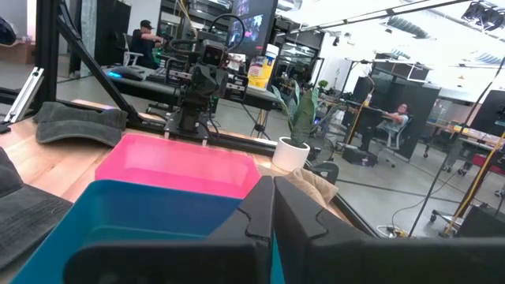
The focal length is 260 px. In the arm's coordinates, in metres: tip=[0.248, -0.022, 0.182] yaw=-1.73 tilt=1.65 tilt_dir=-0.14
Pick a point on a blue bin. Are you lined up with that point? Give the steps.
Blue bin: at (121, 211)
Where the gripper would land if lowered straight down: below the picture
Gap right in the picture ≈ -0.137 m
Gap up in the picture ≈ 0.202 m
Picture right, in the arm's axes = (cos(yaw), sin(yaw)) = (cos(-1.73), sin(-1.73)) = (-0.159, -0.987)
Picture up, in the arm's axes = (-sin(yaw), cos(yaw)) = (0.987, -0.159)
Move = gap right · picture right + gap up · picture up = -0.137 · (-0.159, -0.987) + 0.202 · (0.987, -0.159) = (0.221, 0.103) m
Goal = tip + move = (0.248, -0.022) + (0.221, 0.103) = (0.469, 0.081) m
Distance to move = √(0.221² + 0.103²) = 0.244 m
Lined up (within 0.02 m)? 0.244 ≥ 0.02, so no
